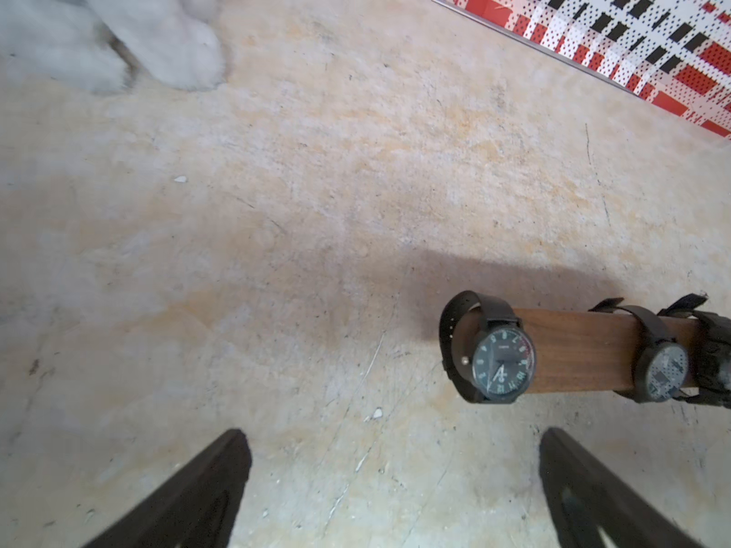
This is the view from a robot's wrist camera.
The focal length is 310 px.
(1) From the camera, how far is the spot at (297, 225)? [millimeters] Format: JSON
Solution: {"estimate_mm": 256}
(2) i need the depth for the spot at (390, 516)
[millimeters] Format: JSON
Solution: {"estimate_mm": 212}
(3) Is the spot at (596, 107) in excess of 200 millimetres from the lens? Format: JSON
Solution: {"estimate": true}
(4) Can you tell how far the spot at (469, 446) is from the camera? [millimeters] Format: JSON
Solution: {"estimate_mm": 237}
(5) Camera-to-spot at (246, 433) range? [millimeters] Format: JSON
Solution: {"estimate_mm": 208}
